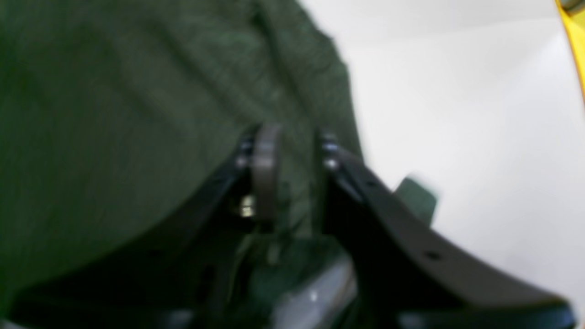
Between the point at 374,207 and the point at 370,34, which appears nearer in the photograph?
the point at 374,207

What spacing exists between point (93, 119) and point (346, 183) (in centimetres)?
22.0

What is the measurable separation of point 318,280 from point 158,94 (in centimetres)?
19.6

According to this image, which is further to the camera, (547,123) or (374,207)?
(547,123)

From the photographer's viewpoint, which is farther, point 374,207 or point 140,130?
point 140,130

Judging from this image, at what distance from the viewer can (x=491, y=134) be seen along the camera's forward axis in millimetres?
213

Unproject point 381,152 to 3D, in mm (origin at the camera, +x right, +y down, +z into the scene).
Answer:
(73, -10, 208)

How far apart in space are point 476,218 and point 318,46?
195mm

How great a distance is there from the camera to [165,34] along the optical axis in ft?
0.689

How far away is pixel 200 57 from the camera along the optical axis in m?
0.210

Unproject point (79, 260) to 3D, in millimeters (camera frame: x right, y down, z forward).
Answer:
(-165, 74, 191)

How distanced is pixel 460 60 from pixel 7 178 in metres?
0.389

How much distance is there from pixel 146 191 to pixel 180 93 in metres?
0.084

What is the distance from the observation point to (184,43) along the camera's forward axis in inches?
8.26

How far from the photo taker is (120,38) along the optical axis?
20.9cm

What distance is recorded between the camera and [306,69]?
8.26 inches

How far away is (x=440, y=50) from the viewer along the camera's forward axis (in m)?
0.217

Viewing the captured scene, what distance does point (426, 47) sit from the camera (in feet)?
0.713

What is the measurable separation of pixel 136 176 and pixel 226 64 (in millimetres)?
117

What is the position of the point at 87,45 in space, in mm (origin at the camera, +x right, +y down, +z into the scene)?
(-172, -100, 207)

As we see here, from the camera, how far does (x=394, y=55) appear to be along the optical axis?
0.708ft
